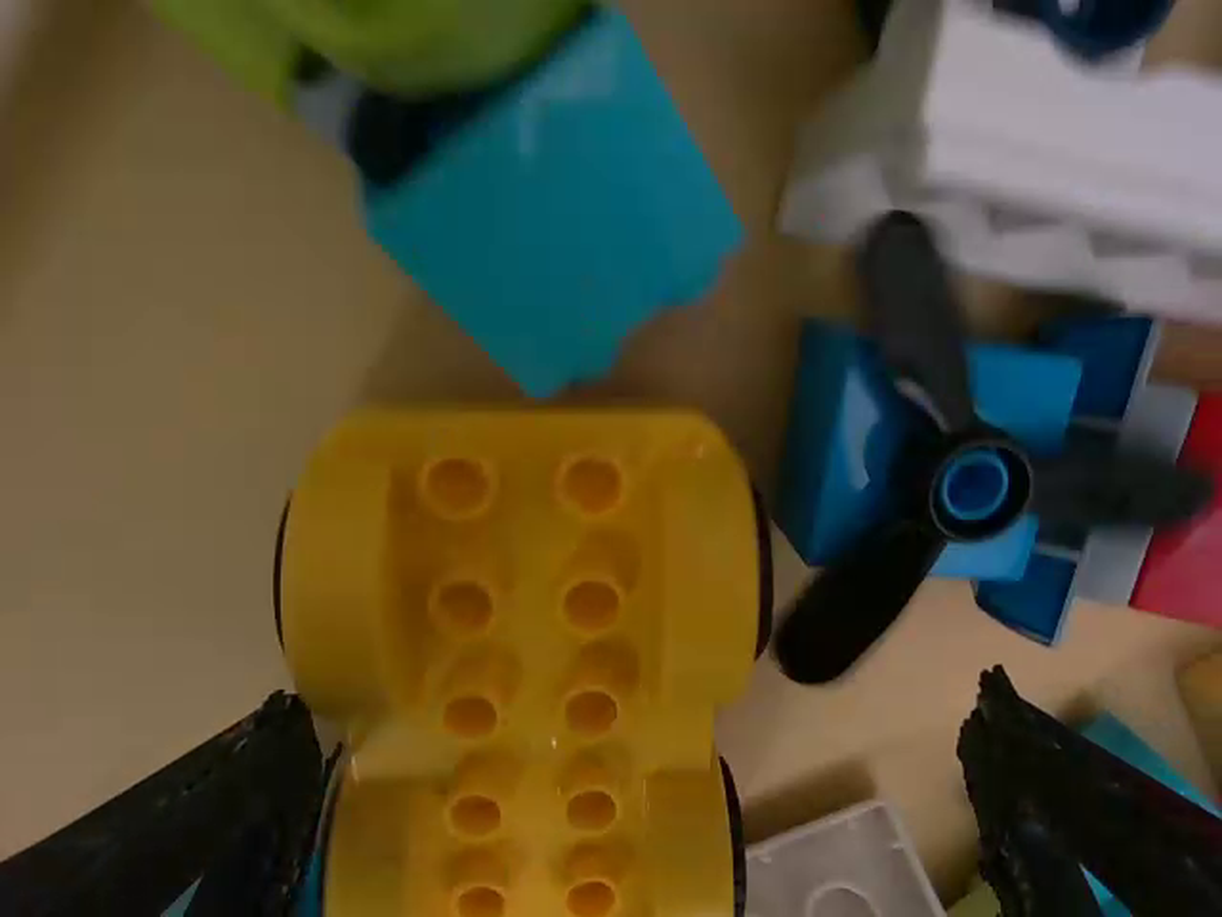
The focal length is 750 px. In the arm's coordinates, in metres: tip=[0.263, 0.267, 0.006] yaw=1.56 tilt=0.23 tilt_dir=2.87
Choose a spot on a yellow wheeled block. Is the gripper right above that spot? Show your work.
Yellow wheeled block: at (575, 652)
Going straight down, the gripper lands at: (631, 736)
Gap right in the image ≈ -0.007 m
Gap up in the image ≈ 0.013 m
Image right, in the arm's axes = (cos(yaw), sin(yaw)) = (cos(1.56), sin(1.56)) = (0.011, 1.000)
Image up, in the arm's axes = (-sin(yaw), cos(yaw)) = (-1.000, 0.011)
Move = gap right × image right + gap up × image up = -0.007 × (0.011, 1.000) + 0.013 × (-1.000, 0.011) = (-0.013, -0.007) m
Target = tip + move = (0.263, 0.267) + (-0.013, -0.007) = (0.250, 0.260) m
Length of the move = √((-0.013)² + (-0.007)²) = 0.015 m
Lined up (within 0.02 m)? 0.015 < 0.02, so yes
